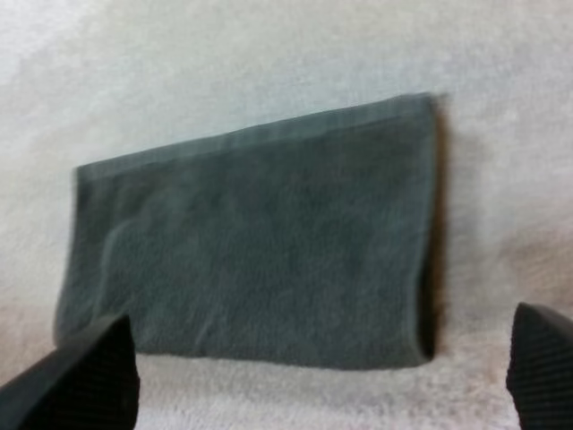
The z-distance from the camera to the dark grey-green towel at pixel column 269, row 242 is 13.3 inches.
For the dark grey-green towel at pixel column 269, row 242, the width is 6.0 inches.
